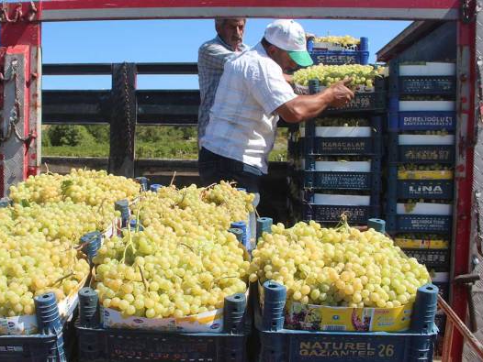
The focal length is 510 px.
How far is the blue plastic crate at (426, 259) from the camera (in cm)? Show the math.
Edge pixels: (403, 250), (449, 251)
Real size ≈ 32.0 cm
Size in the image = √((449 - 403)² + (251 - 250)²) = 46 px
Depth = focal length · real size / size in the image = 510 · 32.0 / 46 = 354.8 cm
